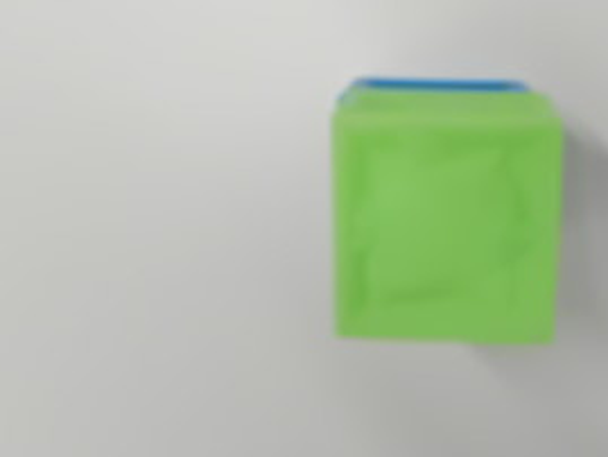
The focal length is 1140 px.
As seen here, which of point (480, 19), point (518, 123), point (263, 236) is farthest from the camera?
point (263, 236)

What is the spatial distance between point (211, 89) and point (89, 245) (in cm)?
6.7

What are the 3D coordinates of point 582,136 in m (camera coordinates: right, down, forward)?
(0.089, -0.030, 0.364)

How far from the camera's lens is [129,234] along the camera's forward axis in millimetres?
390

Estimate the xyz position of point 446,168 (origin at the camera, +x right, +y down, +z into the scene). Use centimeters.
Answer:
(3.3, -1.4, 26.7)

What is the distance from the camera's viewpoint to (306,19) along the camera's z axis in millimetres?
368

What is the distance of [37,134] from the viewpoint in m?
0.39

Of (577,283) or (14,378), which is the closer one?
(577,283)

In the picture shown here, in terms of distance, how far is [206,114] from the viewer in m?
0.38

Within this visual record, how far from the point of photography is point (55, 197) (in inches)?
15.38

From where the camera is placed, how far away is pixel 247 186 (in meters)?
0.38

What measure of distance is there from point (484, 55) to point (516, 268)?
0.11m

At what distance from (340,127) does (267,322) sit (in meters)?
0.14

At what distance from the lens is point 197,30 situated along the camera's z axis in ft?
1.22

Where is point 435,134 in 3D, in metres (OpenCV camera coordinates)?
(0.030, -0.022, 0.266)

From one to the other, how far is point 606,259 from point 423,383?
0.248ft

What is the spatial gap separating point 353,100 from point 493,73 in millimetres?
74

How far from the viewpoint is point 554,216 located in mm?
266

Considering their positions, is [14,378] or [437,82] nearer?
[437,82]

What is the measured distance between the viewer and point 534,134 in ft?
0.86

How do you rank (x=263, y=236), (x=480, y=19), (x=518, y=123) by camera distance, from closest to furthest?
(x=518, y=123), (x=480, y=19), (x=263, y=236)

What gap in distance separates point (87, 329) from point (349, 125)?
166 mm
